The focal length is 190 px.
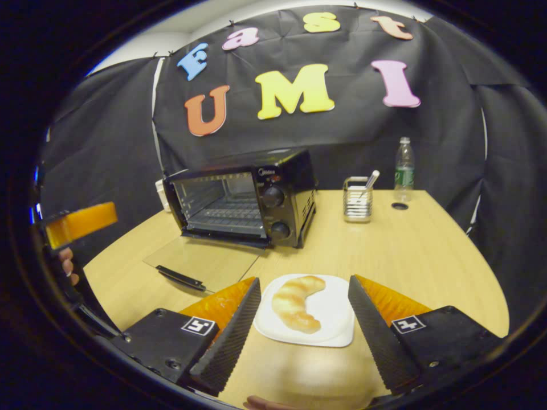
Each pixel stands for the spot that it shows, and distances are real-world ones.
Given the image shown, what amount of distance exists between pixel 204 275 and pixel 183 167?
0.973 metres

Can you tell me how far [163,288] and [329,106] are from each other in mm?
906

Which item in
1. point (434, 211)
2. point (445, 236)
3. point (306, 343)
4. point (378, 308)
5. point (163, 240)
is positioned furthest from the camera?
point (163, 240)

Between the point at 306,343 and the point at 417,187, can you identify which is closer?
the point at 306,343

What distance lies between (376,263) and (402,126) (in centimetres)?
66.0

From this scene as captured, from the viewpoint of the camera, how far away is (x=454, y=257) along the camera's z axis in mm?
204

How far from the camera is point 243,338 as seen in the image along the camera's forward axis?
8.4 centimetres

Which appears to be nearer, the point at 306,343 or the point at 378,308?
the point at 378,308

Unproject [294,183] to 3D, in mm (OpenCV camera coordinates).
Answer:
(38, -45, 338)

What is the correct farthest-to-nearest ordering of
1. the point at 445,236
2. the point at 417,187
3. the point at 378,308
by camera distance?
the point at 417,187 → the point at 445,236 → the point at 378,308

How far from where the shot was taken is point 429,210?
0.379m

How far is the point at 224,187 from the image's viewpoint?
0.629 meters

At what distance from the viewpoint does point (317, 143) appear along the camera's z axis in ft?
2.450

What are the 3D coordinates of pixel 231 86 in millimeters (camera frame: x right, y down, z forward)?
(-259, -721, 776)

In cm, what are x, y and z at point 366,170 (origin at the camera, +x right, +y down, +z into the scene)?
(38.9, -17.1, 69.8)

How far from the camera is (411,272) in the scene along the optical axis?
225 millimetres

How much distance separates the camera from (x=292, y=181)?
1.071 feet

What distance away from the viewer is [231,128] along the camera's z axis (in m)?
0.864

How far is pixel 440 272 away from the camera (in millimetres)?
193

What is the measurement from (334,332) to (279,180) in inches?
10.63

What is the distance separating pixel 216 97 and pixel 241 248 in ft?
3.082

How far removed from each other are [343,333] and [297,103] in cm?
89.9
